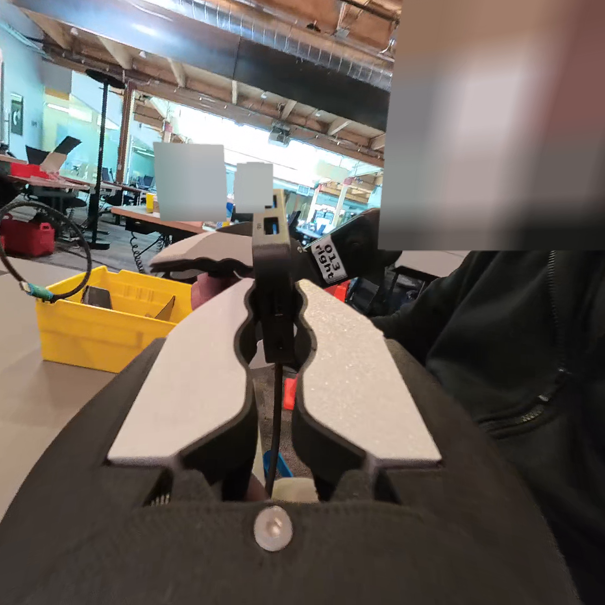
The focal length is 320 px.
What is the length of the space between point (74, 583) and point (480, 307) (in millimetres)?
393

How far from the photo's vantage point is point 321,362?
86 millimetres

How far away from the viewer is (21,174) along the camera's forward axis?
2.681 meters

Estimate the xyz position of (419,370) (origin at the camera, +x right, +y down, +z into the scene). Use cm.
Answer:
(3.0, 1.8, 8.6)

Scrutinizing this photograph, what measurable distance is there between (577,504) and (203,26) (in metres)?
4.924

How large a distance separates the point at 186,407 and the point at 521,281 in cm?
35.6

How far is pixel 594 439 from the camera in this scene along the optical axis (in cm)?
22.7

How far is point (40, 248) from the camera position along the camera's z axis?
2.894 meters

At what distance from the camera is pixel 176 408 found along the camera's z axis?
2.75 inches

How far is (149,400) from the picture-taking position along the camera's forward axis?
0.234ft

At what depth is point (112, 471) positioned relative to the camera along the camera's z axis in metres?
0.057

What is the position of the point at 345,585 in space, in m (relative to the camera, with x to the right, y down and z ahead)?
(0.006, 0.039, 0.043)

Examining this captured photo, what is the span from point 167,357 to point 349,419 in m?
0.050

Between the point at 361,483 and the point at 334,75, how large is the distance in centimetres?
487.5

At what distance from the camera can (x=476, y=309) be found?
36.5cm

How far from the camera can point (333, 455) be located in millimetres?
67

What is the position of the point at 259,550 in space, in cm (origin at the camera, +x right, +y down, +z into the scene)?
(-0.7, 3.7, 4.6)

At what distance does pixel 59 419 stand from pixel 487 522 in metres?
0.429
